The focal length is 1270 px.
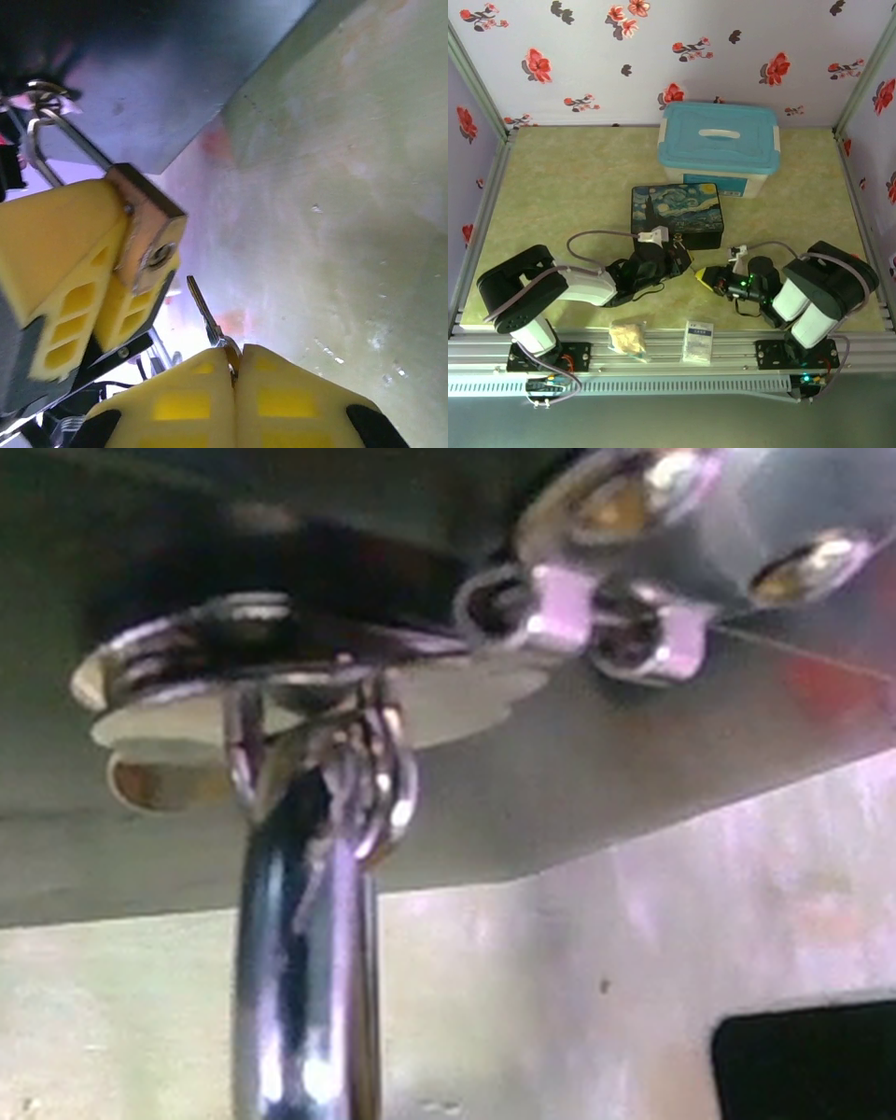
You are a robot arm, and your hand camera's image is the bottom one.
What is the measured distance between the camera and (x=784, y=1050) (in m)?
0.186

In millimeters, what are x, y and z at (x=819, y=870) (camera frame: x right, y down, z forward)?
(109, 26, 387)

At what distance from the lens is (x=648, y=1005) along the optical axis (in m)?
0.278

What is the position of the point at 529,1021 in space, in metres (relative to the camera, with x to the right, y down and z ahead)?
(0.014, 0.044, 0.236)

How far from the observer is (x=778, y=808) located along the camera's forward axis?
0.367m

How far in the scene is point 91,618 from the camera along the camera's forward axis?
6.1 centimetres

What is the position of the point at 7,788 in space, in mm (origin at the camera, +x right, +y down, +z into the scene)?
(-30, 0, 85)

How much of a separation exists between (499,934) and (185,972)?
80mm

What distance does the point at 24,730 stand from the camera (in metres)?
0.075

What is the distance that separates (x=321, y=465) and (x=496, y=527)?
1.2 centimetres

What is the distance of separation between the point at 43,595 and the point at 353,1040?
0.087 feet

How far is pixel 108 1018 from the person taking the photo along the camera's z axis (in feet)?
0.502

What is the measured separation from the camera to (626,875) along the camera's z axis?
10.96 inches

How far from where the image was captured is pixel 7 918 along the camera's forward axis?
5.28 inches

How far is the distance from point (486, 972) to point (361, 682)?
166 mm

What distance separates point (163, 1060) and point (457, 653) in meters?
0.107

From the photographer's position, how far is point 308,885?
6.2cm
